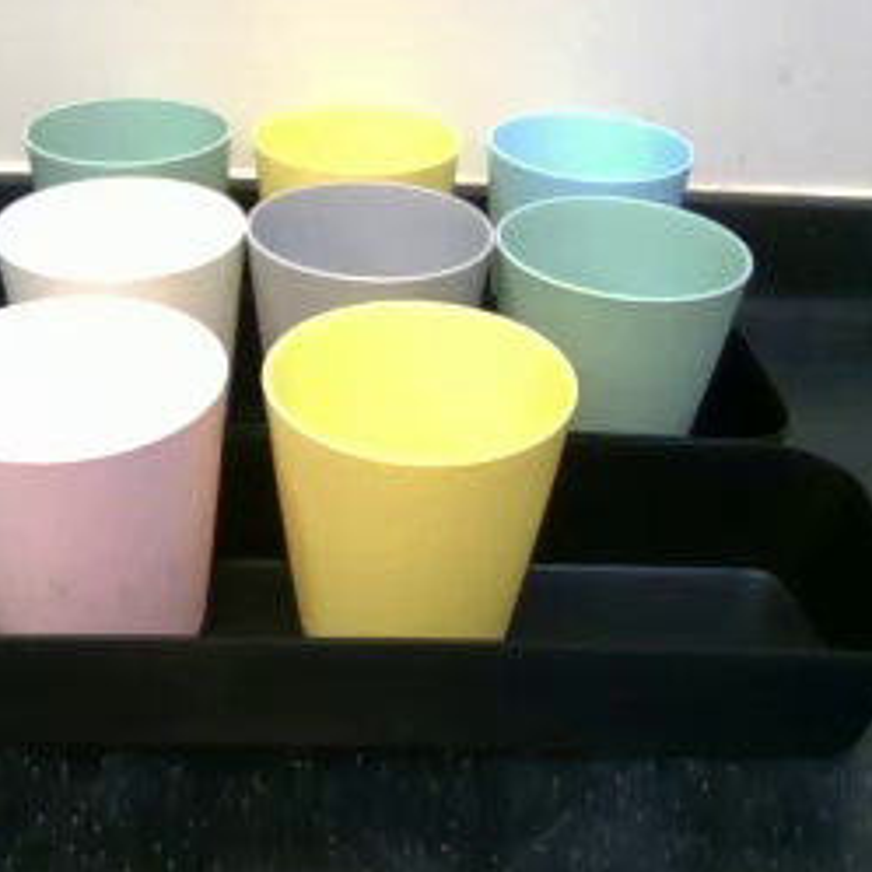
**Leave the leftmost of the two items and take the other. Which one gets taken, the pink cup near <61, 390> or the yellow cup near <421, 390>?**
the yellow cup

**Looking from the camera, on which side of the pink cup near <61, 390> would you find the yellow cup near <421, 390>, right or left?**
right

